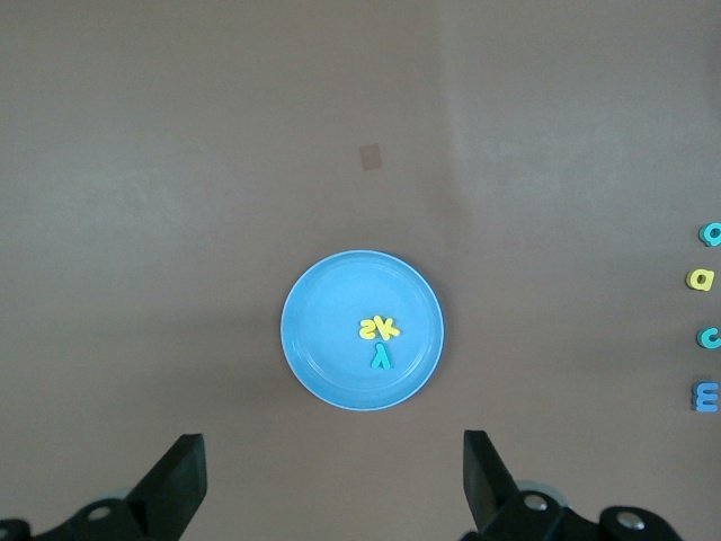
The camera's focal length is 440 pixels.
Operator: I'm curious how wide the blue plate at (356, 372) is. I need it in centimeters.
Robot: 19.8 centimeters
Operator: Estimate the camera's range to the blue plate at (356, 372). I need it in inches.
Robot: 21.8 inches
